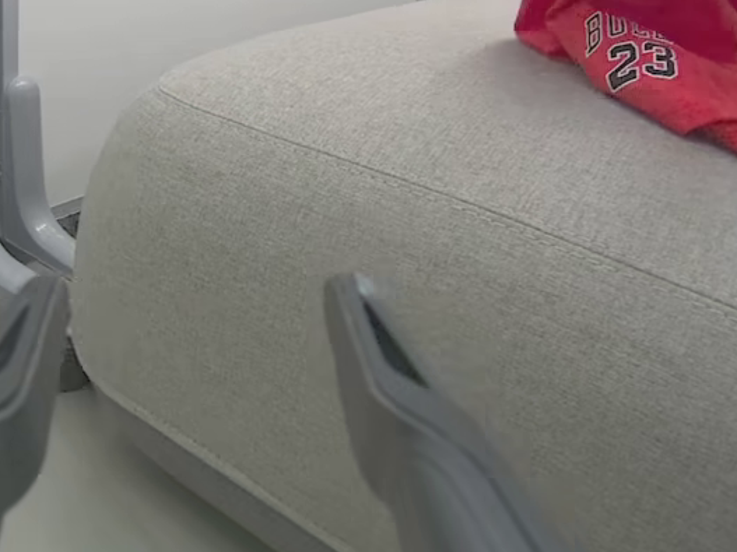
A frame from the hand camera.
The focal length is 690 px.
Q1. Next, the distance between the spot at pixel (230, 489) and the spot at pixel (260, 236). [millimetres]
A1. 188

Q2. Where along the depth axis is the spot at pixel (260, 236), counting from the camera (millimetres)?
A2. 356

Q3. Which one's further back, the spot at pixel (52, 143) or the spot at pixel (311, 429)?
A3. spot at pixel (52, 143)

